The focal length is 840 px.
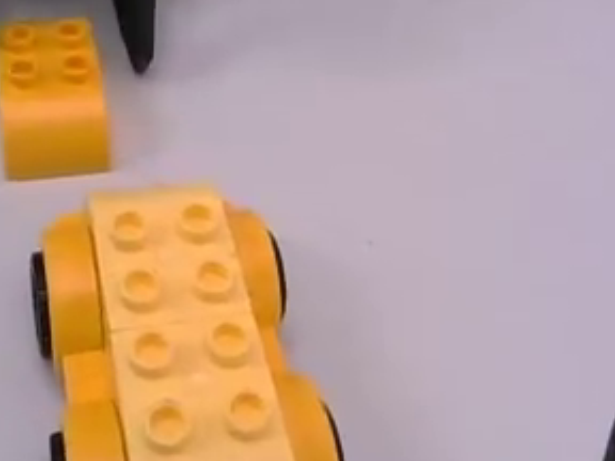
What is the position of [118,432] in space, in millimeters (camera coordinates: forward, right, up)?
(164, -37, -39)

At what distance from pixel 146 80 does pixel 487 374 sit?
0.141m

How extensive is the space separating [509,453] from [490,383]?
1.9 cm

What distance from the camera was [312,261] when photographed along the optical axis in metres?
0.245

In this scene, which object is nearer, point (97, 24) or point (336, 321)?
point (336, 321)

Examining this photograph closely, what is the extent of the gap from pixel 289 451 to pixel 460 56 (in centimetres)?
18.8

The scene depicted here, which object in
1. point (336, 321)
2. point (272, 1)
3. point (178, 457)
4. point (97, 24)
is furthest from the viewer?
point (272, 1)

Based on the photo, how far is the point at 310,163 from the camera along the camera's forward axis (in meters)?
0.267

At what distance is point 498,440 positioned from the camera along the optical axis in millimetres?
223

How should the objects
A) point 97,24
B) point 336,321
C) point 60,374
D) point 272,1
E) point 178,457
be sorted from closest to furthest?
1. point 178,457
2. point 60,374
3. point 336,321
4. point 97,24
5. point 272,1

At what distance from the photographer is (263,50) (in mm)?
296

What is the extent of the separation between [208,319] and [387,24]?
0.176m

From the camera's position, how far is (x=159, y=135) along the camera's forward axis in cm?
26.2

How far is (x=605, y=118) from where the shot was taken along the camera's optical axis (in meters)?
0.306

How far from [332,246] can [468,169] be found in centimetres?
5.8

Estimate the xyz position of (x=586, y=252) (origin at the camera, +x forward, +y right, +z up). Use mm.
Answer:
(266, 83, -6)

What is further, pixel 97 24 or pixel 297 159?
pixel 97 24

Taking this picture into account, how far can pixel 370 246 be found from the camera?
25.2cm

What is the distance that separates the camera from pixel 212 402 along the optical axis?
6.64 inches

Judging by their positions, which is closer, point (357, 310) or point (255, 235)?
point (255, 235)

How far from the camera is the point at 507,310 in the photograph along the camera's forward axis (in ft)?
0.811

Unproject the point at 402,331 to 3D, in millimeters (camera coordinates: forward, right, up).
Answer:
(236, 25, -27)

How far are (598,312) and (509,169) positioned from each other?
0.054 m
